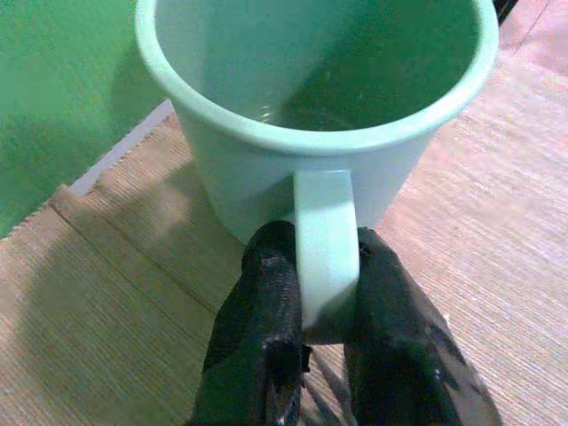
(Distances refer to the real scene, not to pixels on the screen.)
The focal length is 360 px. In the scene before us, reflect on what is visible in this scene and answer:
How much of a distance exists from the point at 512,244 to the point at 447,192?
3.3 centimetres

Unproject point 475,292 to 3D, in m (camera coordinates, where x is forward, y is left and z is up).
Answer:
(0.140, -0.071, -0.031)

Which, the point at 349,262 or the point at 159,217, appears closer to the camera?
the point at 349,262

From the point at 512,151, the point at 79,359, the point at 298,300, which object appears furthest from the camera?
the point at 512,151

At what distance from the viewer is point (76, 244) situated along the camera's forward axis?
13.9 centimetres

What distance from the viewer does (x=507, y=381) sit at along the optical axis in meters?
0.124

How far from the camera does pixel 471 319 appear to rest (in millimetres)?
135

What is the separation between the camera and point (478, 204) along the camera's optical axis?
0.520 ft

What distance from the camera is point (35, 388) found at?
11.6 centimetres

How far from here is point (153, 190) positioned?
149 mm

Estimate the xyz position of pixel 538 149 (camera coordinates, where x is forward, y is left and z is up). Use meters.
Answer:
(0.175, -0.119, 0.030)

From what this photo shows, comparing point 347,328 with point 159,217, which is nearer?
point 347,328

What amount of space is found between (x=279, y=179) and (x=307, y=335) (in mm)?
34

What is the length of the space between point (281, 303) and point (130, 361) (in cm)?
8.5

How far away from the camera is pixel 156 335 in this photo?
12.3 cm

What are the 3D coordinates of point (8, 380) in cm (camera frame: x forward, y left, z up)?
(11.7, 9.2, -5.5)

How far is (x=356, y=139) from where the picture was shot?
0.069 metres

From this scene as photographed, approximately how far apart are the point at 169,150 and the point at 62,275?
65 mm

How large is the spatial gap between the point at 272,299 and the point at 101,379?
0.090 m

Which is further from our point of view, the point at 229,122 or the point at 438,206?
the point at 438,206

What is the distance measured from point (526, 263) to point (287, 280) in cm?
12.5

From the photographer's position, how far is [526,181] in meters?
0.165

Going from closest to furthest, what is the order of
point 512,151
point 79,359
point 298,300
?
point 298,300, point 79,359, point 512,151
